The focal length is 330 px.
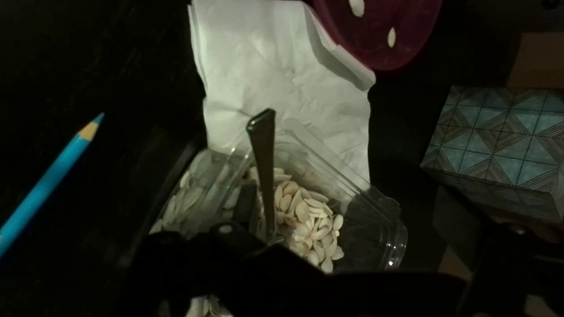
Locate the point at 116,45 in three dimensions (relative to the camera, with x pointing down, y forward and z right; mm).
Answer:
(-56, 164, -82)

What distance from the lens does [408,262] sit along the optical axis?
17.31 inches

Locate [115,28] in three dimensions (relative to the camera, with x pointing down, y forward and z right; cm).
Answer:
(-6.4, 16.2, -8.1)

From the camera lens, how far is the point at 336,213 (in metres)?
0.27

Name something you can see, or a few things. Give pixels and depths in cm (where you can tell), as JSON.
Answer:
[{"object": "metal tea spoon", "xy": [266, 173], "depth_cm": 15.2}, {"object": "tissue box", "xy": [500, 137], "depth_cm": 35.1}, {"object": "clear square bowl", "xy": [394, 245]}]

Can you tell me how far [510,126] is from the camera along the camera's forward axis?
1.145 feet

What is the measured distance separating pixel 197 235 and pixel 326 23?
0.18 metres

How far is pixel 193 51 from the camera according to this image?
190 mm

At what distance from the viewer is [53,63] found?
5.85 inches

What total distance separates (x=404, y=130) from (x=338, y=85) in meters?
0.13

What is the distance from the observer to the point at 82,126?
6.33 inches

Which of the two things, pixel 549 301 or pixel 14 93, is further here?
pixel 14 93

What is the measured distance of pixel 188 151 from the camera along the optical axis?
19.9cm

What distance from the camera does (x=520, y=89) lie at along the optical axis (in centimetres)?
36.1

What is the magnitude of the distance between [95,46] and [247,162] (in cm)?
9.2

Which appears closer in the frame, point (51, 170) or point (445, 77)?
point (51, 170)

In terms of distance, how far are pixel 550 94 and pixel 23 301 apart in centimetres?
46.1

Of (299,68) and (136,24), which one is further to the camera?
(299,68)
